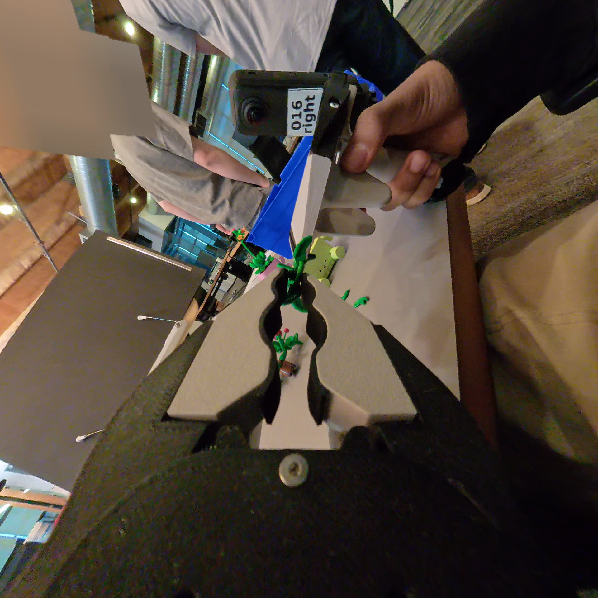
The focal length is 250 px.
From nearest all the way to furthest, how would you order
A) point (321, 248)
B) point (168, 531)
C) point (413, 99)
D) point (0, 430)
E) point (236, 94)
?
1. point (168, 531)
2. point (413, 99)
3. point (236, 94)
4. point (321, 248)
5. point (0, 430)

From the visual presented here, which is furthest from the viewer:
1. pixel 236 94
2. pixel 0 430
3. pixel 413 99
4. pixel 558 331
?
pixel 0 430

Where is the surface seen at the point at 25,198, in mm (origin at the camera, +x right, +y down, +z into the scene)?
(-3795, -1393, 3480)

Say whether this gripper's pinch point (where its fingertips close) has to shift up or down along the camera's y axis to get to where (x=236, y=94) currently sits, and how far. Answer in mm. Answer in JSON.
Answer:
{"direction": "up", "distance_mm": 153}

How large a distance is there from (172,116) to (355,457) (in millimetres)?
1195

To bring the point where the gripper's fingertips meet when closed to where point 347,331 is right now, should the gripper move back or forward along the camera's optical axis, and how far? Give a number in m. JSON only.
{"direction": "back", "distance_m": 0.061}

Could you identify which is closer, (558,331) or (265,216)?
(558,331)

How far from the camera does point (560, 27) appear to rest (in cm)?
15.0

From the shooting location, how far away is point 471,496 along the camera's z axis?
5.0 centimetres

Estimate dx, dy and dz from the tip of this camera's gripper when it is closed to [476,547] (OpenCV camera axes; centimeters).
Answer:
(2.9, 5.5, -11.2)

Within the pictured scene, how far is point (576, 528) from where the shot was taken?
117 millimetres

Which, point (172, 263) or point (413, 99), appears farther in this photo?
point (172, 263)

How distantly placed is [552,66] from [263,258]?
394 millimetres

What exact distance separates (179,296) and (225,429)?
1.827 ft

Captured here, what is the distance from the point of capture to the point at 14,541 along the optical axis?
6.099 feet

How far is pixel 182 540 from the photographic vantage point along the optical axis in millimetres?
41

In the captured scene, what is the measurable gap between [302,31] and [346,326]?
1.052 metres

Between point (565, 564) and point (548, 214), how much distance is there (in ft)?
3.451

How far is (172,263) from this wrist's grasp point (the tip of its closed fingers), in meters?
0.524

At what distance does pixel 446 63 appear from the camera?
0.536 feet

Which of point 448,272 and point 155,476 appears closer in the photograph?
point 155,476

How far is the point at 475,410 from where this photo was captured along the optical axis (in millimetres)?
129

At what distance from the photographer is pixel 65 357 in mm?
498

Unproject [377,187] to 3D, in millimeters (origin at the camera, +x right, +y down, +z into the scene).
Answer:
(52, -74, 166)

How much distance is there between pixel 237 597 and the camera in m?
0.037

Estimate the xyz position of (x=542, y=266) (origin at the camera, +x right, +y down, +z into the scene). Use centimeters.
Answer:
(16.0, -2.1, 16.6)

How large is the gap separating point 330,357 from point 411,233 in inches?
7.65
